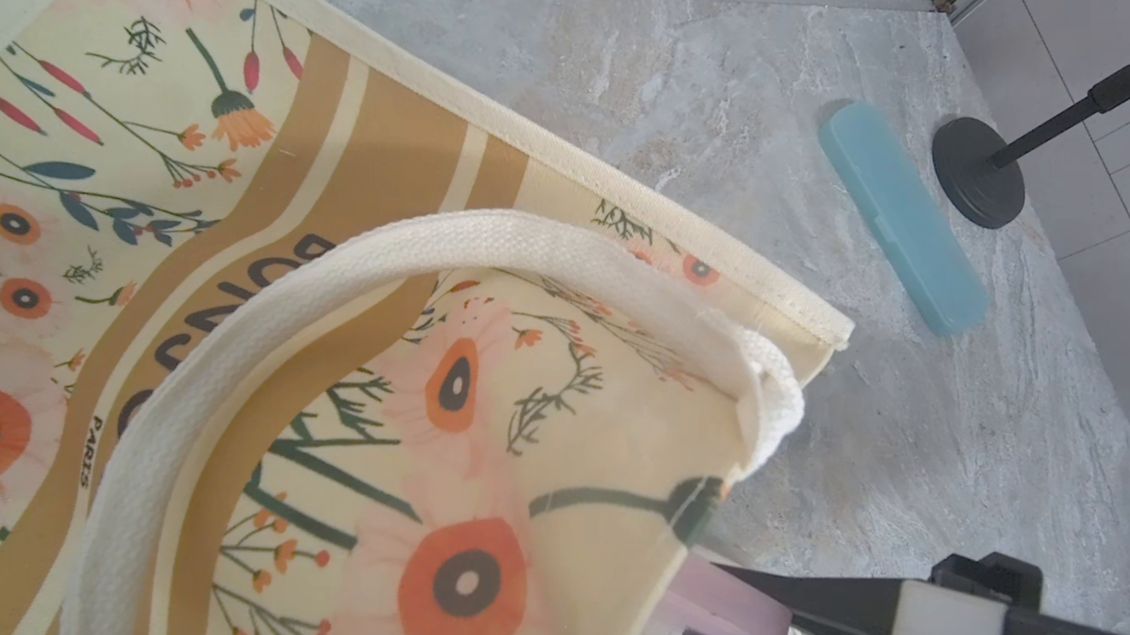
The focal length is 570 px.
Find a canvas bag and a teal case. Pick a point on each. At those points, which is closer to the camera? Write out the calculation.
Canvas bag: pixel (26, 237), depth: about 26.3 cm
Teal case: pixel (863, 148), depth: about 52.9 cm
Compare the depths: 26.3 < 52.9
Answer: canvas bag
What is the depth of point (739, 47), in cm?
51.3
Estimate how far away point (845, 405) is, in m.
0.448
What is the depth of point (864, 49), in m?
0.585
